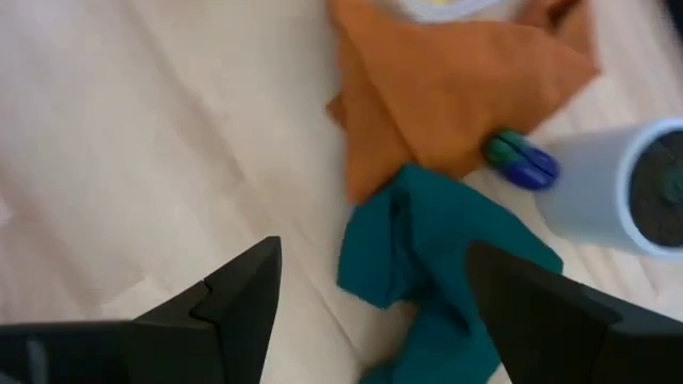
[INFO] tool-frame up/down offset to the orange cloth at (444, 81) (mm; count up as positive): 46
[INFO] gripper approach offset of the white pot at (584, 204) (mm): 135
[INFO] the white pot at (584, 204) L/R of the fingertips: right
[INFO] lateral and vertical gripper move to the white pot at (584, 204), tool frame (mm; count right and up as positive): 166, -38
